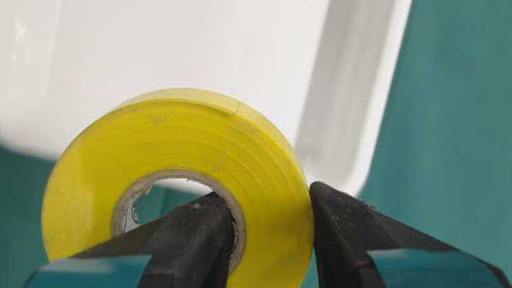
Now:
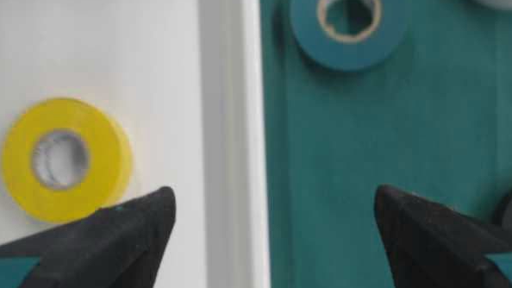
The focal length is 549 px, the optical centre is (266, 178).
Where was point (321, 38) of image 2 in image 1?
out of view
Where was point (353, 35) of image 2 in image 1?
out of view
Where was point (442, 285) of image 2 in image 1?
on the gripper
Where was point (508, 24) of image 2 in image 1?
out of view
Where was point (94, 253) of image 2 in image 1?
on the gripper
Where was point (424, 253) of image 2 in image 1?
on the gripper
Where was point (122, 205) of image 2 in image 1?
on the gripper
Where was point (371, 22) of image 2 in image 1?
out of view
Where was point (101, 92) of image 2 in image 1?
out of view
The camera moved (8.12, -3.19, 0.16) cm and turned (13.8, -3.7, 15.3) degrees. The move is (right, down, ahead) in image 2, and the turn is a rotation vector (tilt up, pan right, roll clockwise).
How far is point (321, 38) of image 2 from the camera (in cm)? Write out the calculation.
Same point in image 1: out of view, so can't triangulate
Estimated depth: about 32.7 cm
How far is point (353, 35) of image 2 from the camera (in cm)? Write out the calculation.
Same point in image 1: out of view, so can't triangulate
Estimated depth: about 34.0 cm
